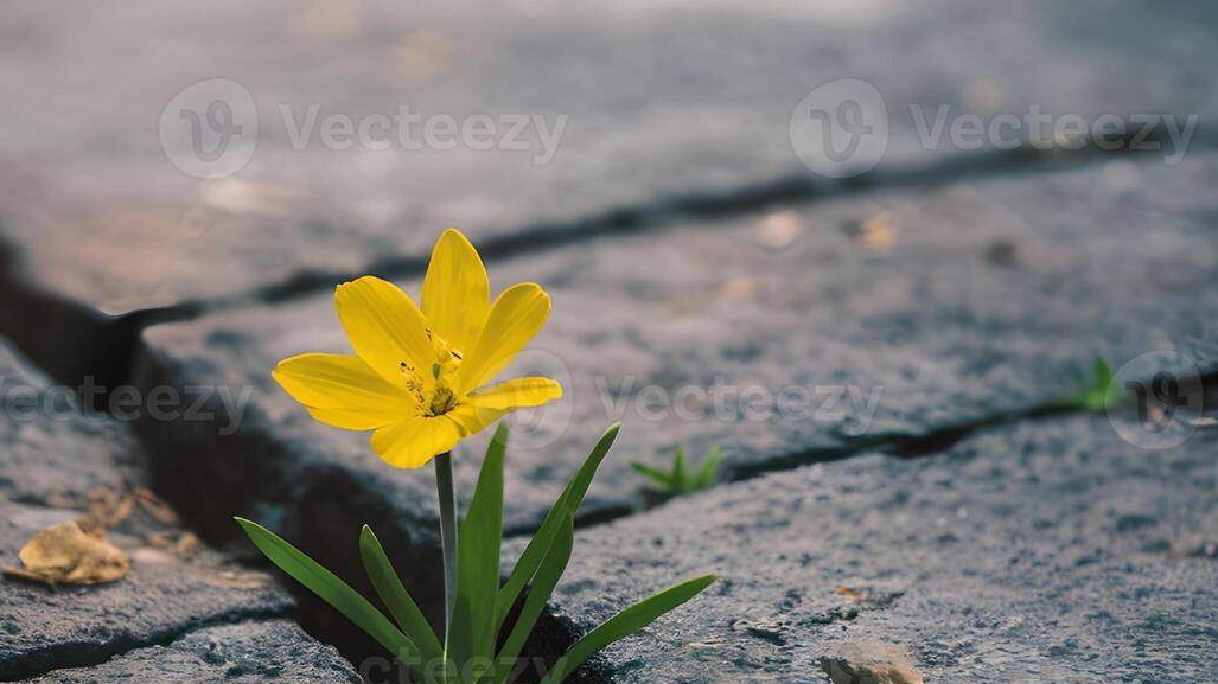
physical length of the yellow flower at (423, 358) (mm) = 41
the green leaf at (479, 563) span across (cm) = 0.7
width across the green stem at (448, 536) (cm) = 0.3
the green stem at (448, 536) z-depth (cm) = 34.3
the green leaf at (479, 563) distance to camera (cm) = 34.7
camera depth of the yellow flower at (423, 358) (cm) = 32.6
